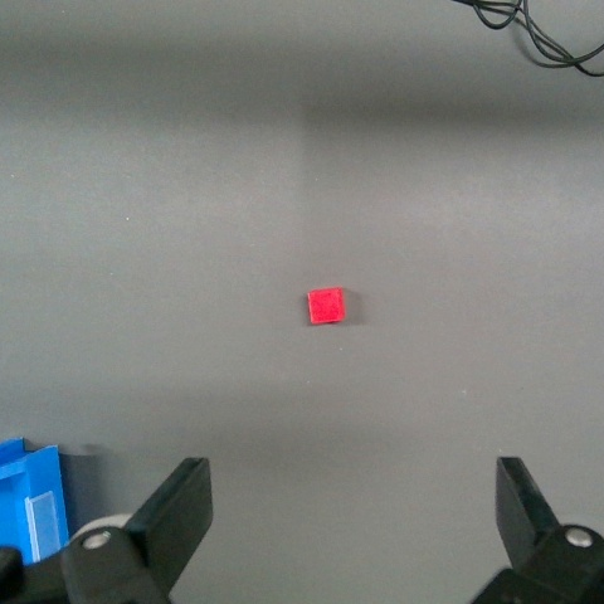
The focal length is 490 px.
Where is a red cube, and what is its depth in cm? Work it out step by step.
Location: (326, 302)
Edges: (310, 307), (344, 303)
Span in the image = √((344 − 310)² + (307 − 303)²) = 34 px
Real span ≈ 4.1 cm
Distance from the camera = focal length × real span / span in the image = 490 × 4.1 / 34 = 59.1 cm
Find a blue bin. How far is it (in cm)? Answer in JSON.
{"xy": [15, 483], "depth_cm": 60.4}
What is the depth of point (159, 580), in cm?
11.6
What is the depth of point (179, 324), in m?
0.60
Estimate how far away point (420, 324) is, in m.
0.59
